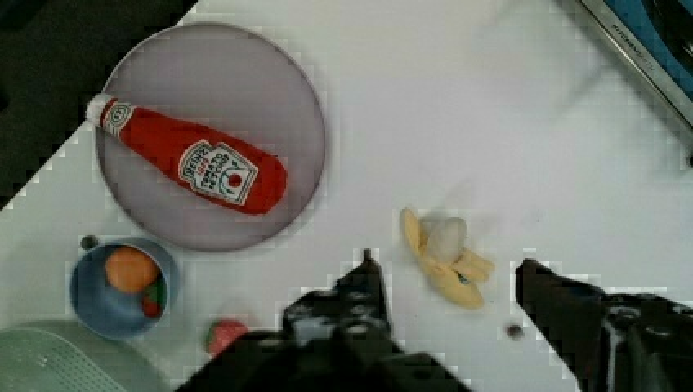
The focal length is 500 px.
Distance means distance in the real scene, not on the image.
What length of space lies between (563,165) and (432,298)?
0.209 meters

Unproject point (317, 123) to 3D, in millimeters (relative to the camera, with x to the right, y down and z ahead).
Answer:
(-42, -78, 580)

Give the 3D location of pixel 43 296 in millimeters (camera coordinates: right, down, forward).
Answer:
(-357, 121, 578)

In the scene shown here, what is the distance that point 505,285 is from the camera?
57.4cm

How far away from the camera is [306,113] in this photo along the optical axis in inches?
22.89

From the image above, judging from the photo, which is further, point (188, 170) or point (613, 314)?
point (188, 170)

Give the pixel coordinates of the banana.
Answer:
(445,258)

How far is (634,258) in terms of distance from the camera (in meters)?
0.574

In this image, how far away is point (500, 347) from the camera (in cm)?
57.1

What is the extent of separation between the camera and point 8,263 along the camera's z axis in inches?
22.81

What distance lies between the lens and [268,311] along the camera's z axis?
0.579 m

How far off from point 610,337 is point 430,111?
479mm

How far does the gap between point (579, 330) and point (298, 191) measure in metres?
0.453

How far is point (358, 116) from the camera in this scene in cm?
58.0

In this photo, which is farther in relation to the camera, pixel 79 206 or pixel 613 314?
pixel 79 206

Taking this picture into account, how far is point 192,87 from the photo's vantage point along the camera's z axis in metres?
0.578

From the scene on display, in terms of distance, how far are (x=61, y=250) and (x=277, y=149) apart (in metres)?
0.273
